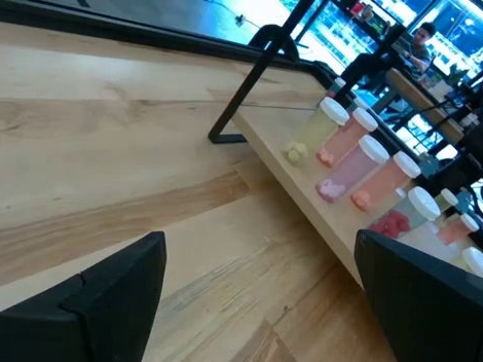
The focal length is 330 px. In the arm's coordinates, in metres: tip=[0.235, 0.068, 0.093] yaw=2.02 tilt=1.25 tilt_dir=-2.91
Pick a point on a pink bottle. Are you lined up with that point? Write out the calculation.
Pink bottle: pixel (361, 163)
Spot straight below the gripper: (133, 354)
Error right in the picture ≈ 0.124 m
Error up in the picture ≈ 0.147 m
Picture right, in the arm's axes = (cos(yaw), sin(yaw)) = (cos(2.02), sin(2.02)) = (-0.434, 0.901)
Picture up, in the arm's axes = (-sin(yaw), cos(yaw)) = (-0.901, -0.434)
Move = error right * picture right + error up * picture up = 0.124 * (-0.434, 0.901) + 0.147 * (-0.901, -0.434) = (-0.186, 0.048) m
New position = tip + move = (0.235, 0.068) + (-0.186, 0.048) = (0.049, 0.116) m
Distance to move = sqrt((-0.186)^2 + 0.048^2) = 0.192 m
Lined up (within 0.02 m)? 0.192 >= 0.02, so no
